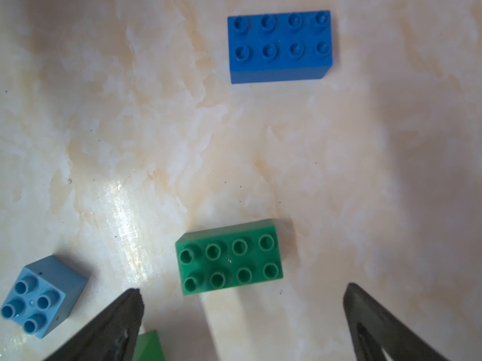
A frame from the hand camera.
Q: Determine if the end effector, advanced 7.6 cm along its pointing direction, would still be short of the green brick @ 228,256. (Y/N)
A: N
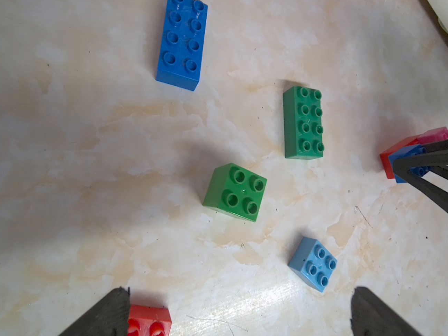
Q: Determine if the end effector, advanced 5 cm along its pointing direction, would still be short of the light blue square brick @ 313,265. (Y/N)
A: Y
